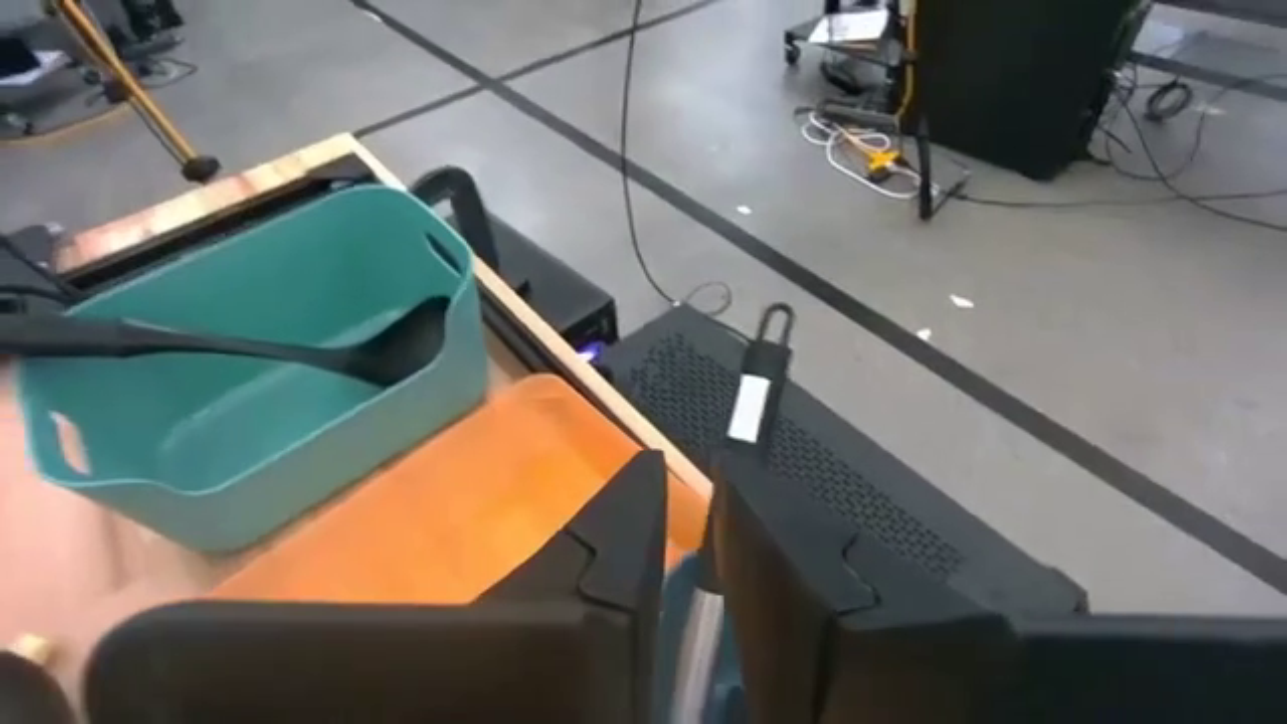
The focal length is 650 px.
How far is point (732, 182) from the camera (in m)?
2.238
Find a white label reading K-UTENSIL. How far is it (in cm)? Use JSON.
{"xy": [753, 391], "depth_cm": 27.8}
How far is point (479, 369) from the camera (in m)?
0.491
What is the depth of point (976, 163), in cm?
216.8
